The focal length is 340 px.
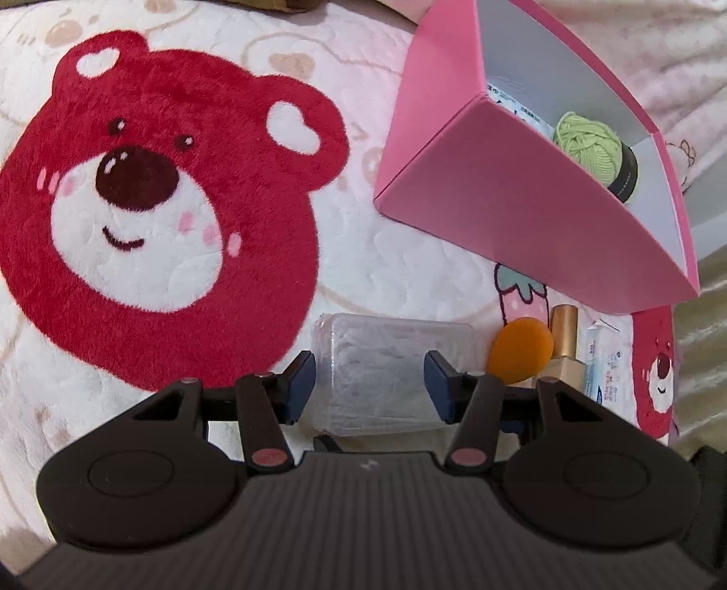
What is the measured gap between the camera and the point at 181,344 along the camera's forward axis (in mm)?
144

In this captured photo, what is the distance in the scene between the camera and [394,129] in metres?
0.209

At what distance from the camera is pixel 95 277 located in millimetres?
131

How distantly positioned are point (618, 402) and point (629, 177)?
229 millimetres

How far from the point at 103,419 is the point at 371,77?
0.933 ft

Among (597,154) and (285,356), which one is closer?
(285,356)

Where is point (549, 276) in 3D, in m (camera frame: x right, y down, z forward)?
(0.140, -0.005, 0.237)

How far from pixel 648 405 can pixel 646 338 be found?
8.4 cm

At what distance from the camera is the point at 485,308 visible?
0.223 meters

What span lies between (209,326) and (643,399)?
43.6 cm

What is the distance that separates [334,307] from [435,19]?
22.3 centimetres

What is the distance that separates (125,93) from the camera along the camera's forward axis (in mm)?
153

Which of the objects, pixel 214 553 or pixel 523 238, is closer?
pixel 214 553

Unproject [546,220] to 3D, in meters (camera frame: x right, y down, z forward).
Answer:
(0.099, -0.034, 0.167)

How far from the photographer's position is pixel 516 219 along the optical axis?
0.176 metres

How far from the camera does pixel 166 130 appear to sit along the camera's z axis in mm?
161

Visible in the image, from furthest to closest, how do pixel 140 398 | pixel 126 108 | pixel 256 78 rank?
pixel 256 78
pixel 126 108
pixel 140 398

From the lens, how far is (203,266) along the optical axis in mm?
157

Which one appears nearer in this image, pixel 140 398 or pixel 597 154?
pixel 140 398

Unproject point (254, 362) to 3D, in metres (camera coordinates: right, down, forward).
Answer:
(-0.055, 0.039, 0.156)

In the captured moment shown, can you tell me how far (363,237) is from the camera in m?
0.199

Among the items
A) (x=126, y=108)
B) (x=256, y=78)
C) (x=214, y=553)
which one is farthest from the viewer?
(x=256, y=78)

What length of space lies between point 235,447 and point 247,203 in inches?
4.93
